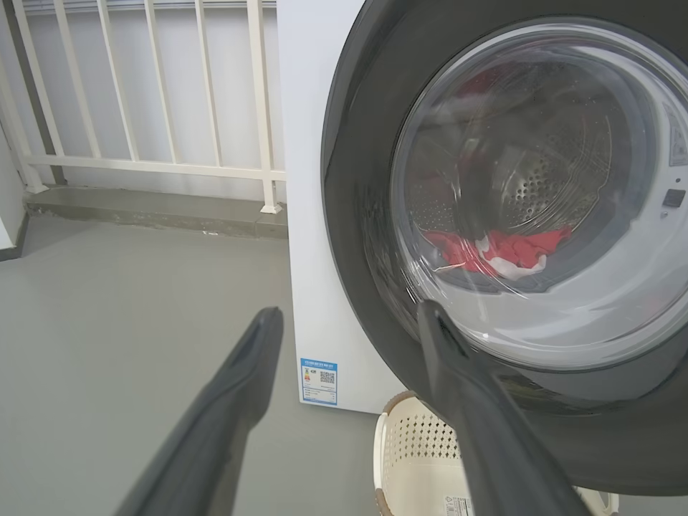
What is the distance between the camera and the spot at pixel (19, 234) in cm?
109.8 centimeters
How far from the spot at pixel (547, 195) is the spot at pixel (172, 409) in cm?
68.8 centimeters
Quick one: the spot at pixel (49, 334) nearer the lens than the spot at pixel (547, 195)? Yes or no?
no
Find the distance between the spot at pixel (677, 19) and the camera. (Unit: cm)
26.7 centimeters
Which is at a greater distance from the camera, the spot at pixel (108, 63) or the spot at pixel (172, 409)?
the spot at pixel (108, 63)
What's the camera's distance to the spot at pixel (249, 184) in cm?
124.6 centimeters
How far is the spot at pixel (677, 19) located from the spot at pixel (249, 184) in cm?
116.0 centimeters
